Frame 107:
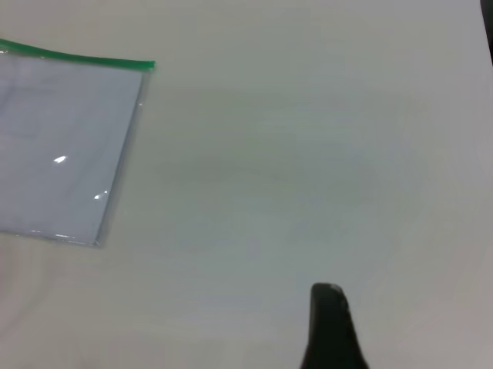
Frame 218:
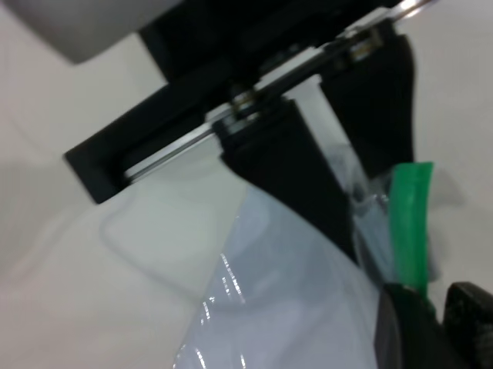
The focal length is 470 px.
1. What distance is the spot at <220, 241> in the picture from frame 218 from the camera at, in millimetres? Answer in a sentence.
Seen from the camera, the spot at <220, 241> in the picture from frame 218 lies at a depth of 319 mm.
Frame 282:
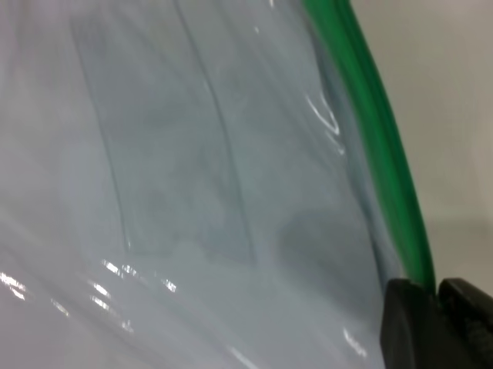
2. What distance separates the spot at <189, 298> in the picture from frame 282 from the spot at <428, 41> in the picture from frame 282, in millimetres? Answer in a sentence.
A string stretched from the spot at <189, 298> in the picture from frame 282 to the spot at <428, 41> in the picture from frame 282 would measure 155 mm.
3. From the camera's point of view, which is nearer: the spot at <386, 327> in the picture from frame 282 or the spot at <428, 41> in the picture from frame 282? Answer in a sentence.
Out of the spot at <386, 327> in the picture from frame 282 and the spot at <428, 41> in the picture from frame 282, closest to the camera is the spot at <386, 327> in the picture from frame 282.
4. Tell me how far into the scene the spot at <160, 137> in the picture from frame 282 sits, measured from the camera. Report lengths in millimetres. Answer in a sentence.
The image puts the spot at <160, 137> in the picture from frame 282 at a depth of 215 mm.
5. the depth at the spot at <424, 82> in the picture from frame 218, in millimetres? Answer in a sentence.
From the lens, the spot at <424, 82> in the picture from frame 218 is about 329 mm away.
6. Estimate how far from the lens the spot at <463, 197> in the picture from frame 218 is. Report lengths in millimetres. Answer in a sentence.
The depth of the spot at <463, 197> in the picture from frame 218 is 289 mm.
